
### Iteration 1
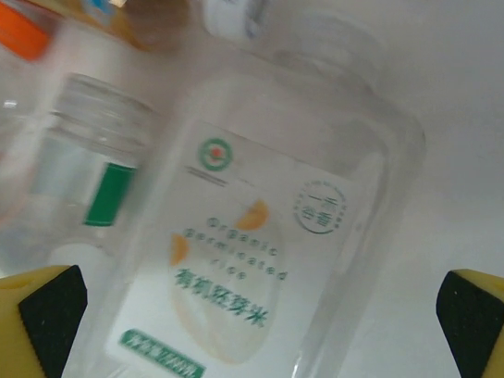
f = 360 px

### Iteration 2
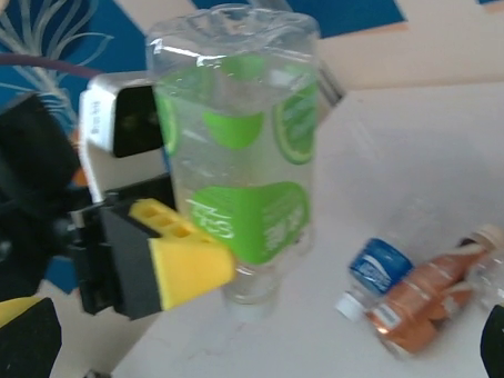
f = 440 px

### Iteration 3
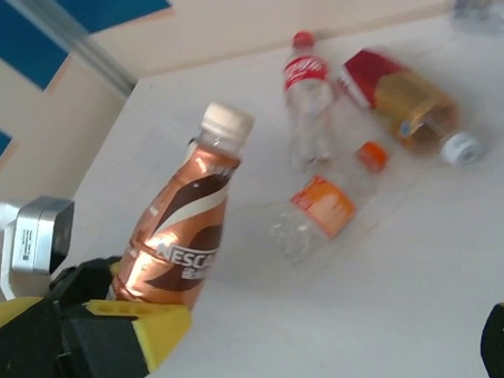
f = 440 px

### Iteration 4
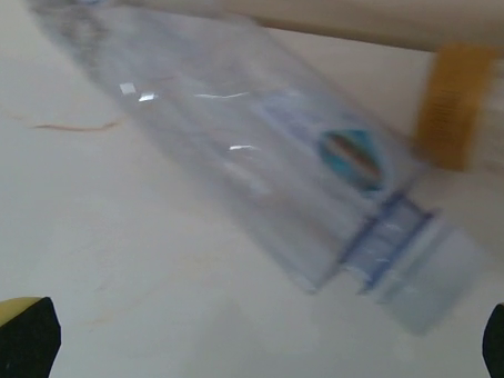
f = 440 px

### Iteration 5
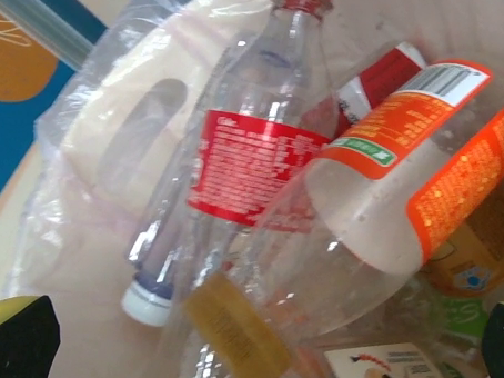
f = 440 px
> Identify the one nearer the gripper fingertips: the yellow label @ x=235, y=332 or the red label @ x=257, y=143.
The yellow label
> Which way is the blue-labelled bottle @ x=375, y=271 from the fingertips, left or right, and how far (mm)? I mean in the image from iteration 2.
115 millimeters to the right
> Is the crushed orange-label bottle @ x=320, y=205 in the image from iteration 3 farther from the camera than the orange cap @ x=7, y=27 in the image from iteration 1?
Yes
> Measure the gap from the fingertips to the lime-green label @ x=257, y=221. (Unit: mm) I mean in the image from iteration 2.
93 millimeters
